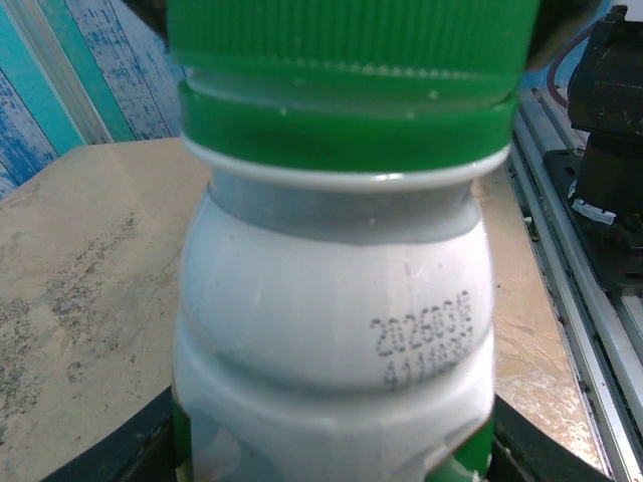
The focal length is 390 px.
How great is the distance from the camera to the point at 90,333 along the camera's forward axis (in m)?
0.333

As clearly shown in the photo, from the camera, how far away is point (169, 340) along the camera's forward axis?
0.311m

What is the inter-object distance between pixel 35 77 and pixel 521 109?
0.776m

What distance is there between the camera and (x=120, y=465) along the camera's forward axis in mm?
52

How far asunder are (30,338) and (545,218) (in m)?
0.476

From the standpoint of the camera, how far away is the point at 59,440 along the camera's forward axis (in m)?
0.259

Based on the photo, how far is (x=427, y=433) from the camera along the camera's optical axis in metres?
0.053

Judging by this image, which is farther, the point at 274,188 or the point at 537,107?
the point at 537,107

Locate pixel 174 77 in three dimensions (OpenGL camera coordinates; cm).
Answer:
(-25.4, 27.9, -66.5)

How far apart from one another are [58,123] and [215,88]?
821 millimetres

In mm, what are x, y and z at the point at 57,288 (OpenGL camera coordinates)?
(-267, -47, -390)

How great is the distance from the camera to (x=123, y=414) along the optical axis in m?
0.267

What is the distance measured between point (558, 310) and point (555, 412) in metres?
0.088

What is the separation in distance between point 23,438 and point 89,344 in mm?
76

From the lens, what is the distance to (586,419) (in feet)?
0.706

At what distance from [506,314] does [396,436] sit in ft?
0.842

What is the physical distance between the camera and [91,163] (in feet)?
2.089

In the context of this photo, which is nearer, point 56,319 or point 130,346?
point 130,346

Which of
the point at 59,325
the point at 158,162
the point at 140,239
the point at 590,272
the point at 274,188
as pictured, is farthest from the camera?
the point at 158,162

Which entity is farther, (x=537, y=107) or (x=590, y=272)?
(x=537, y=107)

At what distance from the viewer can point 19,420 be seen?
0.910 ft

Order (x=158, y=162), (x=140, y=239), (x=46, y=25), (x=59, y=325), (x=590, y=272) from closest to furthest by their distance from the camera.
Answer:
(x=590, y=272) → (x=59, y=325) → (x=140, y=239) → (x=158, y=162) → (x=46, y=25)

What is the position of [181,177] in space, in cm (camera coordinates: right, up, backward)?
(-19.6, 8.9, -53.9)
